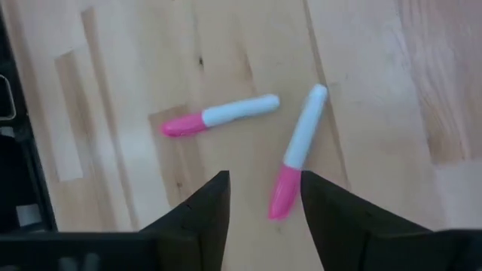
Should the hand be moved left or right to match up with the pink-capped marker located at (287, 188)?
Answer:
right
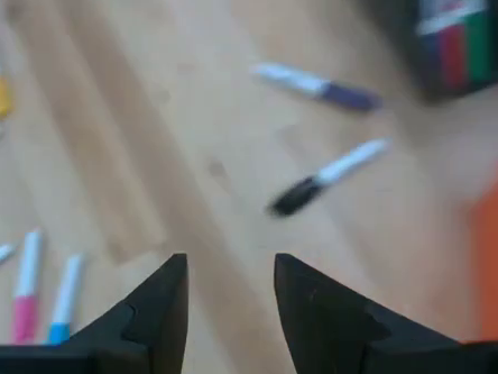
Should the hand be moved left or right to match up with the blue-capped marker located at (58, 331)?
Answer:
left
